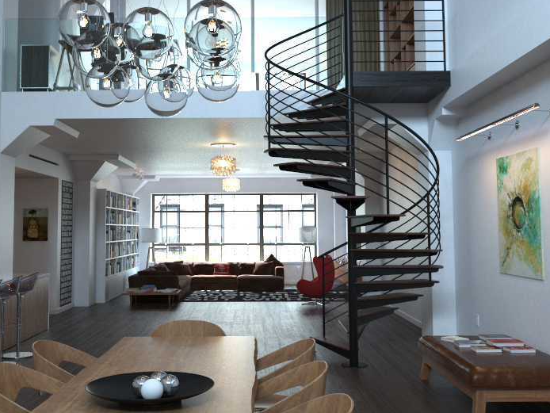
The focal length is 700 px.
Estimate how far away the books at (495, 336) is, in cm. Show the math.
Edges: (478, 337), (510, 337)
True size ≈ 31.0 cm
Size in pixels = 510 - 478 = 32 px
Depth = focal length · true size / size in pixels = 700 · 31.0 / 32 = 678.1 cm
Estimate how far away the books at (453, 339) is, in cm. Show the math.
Edges: (440, 339), (467, 338)
True size ≈ 25.8 cm
Size in pixels = √((467 - 440)² + (339 - 338)²) = 27 px
Depth = focal length · true size / size in pixels = 700 · 25.8 / 27 = 668.9 cm
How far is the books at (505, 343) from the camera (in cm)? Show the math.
Edges: (486, 342), (524, 342)
True size ≈ 34.6 cm
Size in pixels = 524 - 486 = 38 px
Depth = focal length · true size / size in pixels = 700 · 34.6 / 38 = 637.4 cm
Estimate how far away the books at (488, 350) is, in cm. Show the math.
Edges: (470, 349), (501, 350)
True size ≈ 27.5 cm
Size in pixels = √((501 - 470)² + (350 - 349)²) = 31 px
Depth = focal length · true size / size in pixels = 700 · 27.5 / 31 = 621.0 cm
